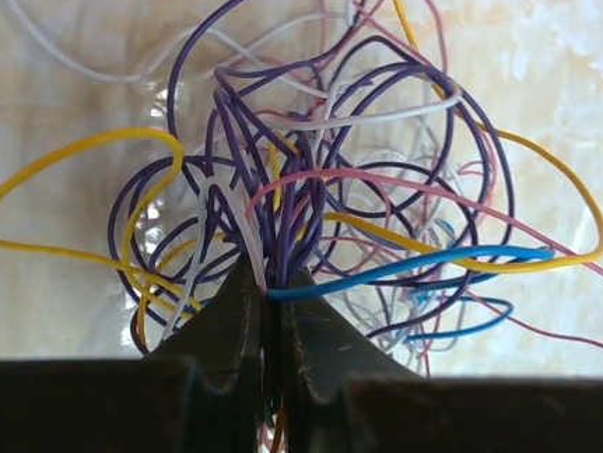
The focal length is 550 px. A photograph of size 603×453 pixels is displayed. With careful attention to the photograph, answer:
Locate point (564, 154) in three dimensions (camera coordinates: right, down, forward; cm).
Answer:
(15.2, -4.2, 32.1)

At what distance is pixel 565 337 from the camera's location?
385 mm

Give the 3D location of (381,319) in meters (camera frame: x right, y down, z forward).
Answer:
(0.037, 0.043, 0.259)

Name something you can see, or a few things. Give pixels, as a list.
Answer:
- cables [335, 182]

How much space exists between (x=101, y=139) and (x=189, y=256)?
0.05 m

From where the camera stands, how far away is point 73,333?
0.17m

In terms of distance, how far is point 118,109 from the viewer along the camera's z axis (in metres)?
0.16

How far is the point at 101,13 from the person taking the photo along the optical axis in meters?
0.15

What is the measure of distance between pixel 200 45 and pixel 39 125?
5.4cm

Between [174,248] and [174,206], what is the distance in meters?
0.01

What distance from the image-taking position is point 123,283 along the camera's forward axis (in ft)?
0.56

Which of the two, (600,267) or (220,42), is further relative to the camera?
(600,267)

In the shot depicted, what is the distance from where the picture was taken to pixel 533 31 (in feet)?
0.89

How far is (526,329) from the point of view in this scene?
348 millimetres

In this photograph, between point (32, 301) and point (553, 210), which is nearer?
point (32, 301)

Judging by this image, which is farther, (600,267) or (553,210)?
(600,267)

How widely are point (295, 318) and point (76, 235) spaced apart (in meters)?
0.09

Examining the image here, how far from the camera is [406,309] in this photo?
0.27 metres
